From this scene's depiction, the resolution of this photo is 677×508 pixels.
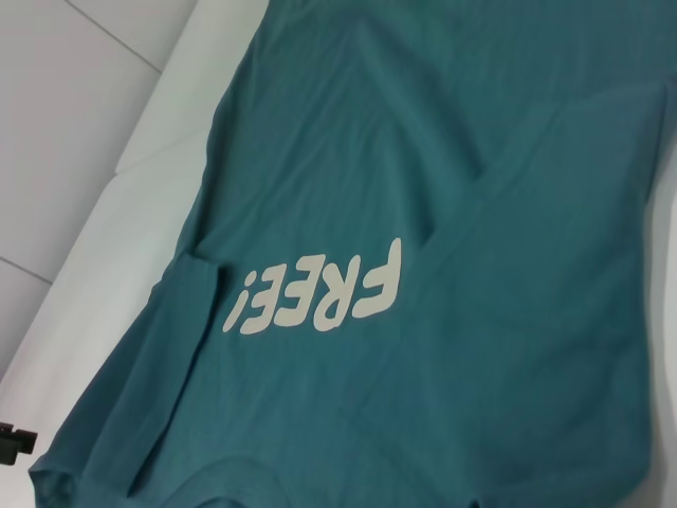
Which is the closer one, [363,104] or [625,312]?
[625,312]

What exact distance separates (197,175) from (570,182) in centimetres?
49.1

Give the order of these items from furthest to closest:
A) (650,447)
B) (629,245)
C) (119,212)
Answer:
(119,212) → (629,245) → (650,447)

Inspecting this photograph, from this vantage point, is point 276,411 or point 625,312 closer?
point 625,312

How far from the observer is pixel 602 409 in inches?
9.40

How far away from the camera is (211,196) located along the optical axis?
0.62m

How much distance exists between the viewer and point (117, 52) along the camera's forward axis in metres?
1.04

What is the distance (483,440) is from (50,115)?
0.90 m

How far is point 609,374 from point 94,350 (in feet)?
1.85

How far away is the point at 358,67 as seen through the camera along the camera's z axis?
529 mm

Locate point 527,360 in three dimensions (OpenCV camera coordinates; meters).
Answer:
(0.076, 0.043, 0.269)

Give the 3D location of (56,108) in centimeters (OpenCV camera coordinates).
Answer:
(-43.1, -22.2, 97.0)

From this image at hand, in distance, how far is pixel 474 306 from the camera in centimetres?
30.4

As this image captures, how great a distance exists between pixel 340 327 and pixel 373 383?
0.176ft

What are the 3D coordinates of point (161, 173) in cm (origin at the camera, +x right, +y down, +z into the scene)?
(-23.0, -10.5, 80.7)

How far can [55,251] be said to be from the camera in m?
0.96

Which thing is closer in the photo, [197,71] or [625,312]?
[625,312]

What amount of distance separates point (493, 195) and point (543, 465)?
5.61 inches

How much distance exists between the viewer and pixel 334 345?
37.0cm

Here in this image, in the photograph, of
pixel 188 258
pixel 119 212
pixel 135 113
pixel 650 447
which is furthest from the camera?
pixel 135 113

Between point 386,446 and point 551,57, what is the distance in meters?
0.23

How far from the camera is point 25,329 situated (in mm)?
930

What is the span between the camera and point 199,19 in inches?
41.21
